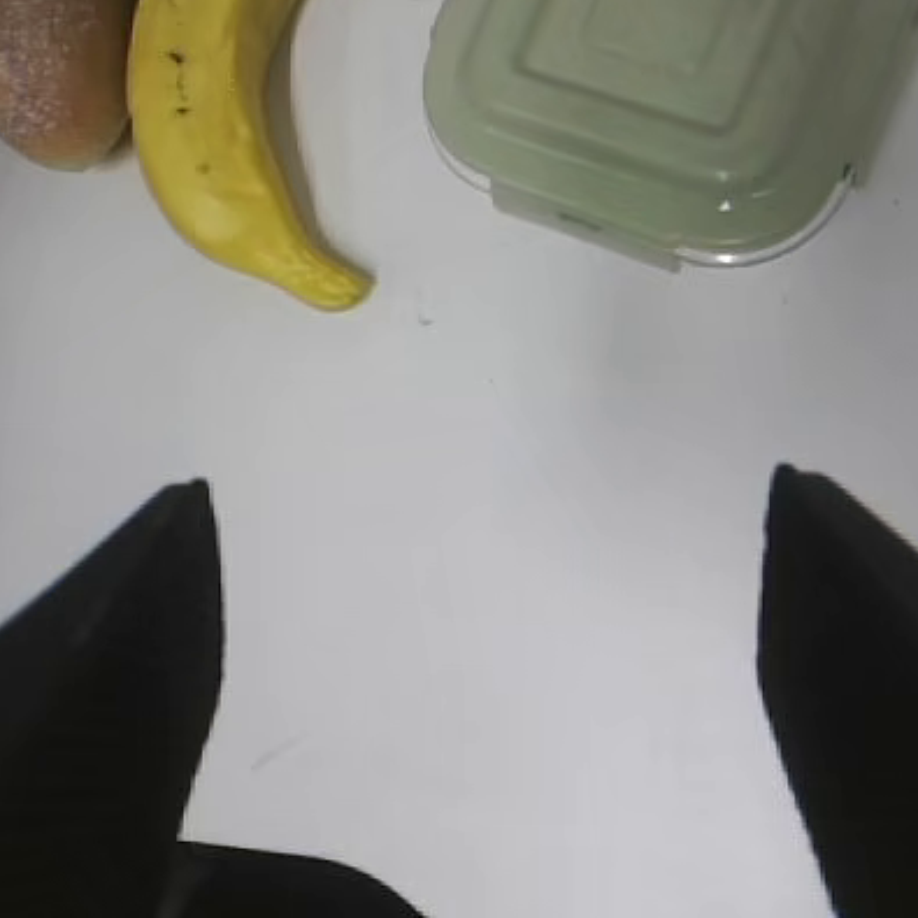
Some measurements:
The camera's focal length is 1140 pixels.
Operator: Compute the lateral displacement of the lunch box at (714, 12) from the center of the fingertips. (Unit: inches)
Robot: right: 2.1
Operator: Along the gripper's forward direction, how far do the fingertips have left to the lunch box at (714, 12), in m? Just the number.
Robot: 0.157
